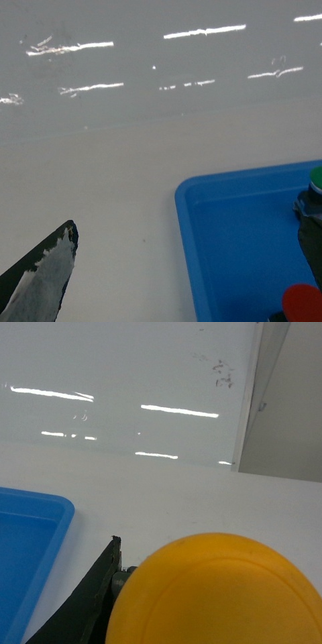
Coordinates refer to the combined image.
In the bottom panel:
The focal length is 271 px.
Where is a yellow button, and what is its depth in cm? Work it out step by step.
Position in the image: (225, 593)
Edge pixels: (122, 588), (314, 588)
Apparent span = 314 − 122 = 192 px
Physical span ≈ 4.9 cm
Distance = focal length × physical span / apparent span = 271 × 4.9 / 192 = 6.9 cm
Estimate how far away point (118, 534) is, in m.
0.397
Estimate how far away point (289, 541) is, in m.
0.445
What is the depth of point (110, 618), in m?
0.070
